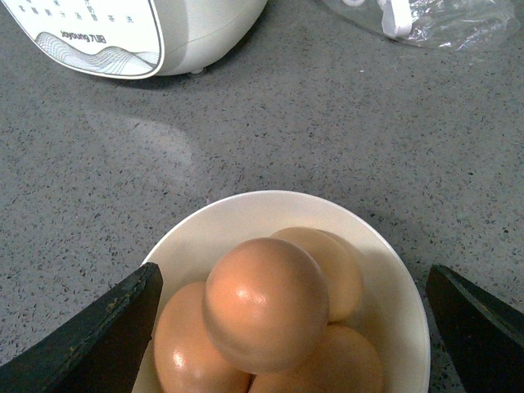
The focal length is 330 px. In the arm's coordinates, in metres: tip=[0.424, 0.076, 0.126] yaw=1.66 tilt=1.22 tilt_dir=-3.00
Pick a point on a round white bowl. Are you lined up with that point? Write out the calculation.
Round white bowl: pixel (390, 317)
Spot straight below the gripper: (288, 273)
Offset right in the image ≈ 0.038 m
Offset up in the image ≈ 0.002 m
Image right, in the arm's axes = (cos(yaw), sin(yaw)) = (cos(1.66), sin(1.66)) = (-0.089, 0.996)
Image up, in the arm's axes = (-sin(yaw), cos(yaw)) = (-0.996, -0.089)
Move = offset right * image right + offset up * image up = 0.038 * (-0.089, 0.996) + 0.002 * (-0.996, -0.089) = (-0.005, 0.038) m
Goal = tip + move = (0.424, 0.076) + (-0.005, 0.038) = (0.419, 0.114) m
Distance to move = sqrt((-0.005)^2 + 0.038^2) = 0.038 m
Lined up (within 0.02 m)? 0.038 >= 0.02, so no
